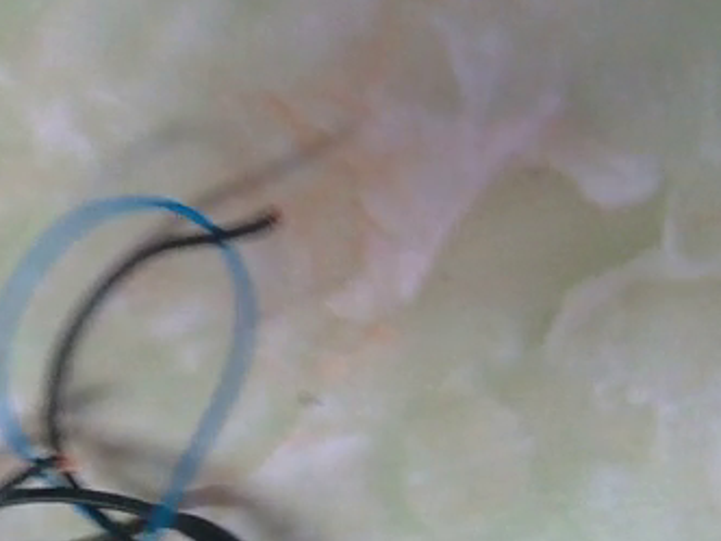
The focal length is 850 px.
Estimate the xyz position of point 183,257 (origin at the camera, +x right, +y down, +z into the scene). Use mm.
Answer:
(-38, -3, 178)

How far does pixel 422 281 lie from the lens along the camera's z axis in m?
0.164

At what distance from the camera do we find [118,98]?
0.181 m

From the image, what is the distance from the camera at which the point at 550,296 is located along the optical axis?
15.7 cm

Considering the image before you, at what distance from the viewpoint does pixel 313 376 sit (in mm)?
170

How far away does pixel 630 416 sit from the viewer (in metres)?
0.154

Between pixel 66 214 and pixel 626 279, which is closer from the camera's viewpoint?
pixel 626 279

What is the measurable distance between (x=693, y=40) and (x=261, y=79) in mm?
80

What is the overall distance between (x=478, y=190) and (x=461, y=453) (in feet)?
0.163

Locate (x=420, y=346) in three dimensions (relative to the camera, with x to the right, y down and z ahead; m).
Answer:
(0.011, 0.015, 0.164)

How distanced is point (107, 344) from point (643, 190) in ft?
0.374

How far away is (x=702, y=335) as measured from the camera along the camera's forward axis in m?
0.150

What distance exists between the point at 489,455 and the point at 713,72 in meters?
0.078

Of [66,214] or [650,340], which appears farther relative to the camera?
[66,214]

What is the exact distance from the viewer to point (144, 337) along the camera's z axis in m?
0.181

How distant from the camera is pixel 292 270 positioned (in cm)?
17.1

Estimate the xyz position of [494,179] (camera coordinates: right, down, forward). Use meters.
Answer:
(0.024, -0.017, 0.159)

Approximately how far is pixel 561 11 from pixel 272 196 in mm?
64

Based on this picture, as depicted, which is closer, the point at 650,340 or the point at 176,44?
the point at 650,340

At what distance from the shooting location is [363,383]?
0.167 meters

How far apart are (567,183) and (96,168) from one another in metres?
0.099
